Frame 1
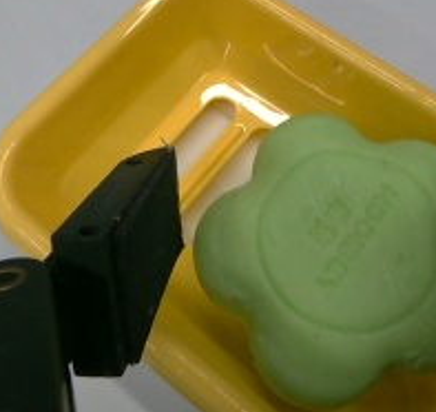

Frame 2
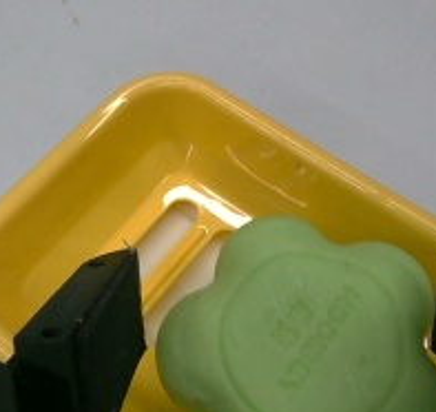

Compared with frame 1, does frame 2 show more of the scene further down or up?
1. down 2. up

2.

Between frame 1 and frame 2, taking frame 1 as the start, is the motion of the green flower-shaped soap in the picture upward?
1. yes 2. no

2.

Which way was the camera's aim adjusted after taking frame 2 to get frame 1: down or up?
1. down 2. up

1.

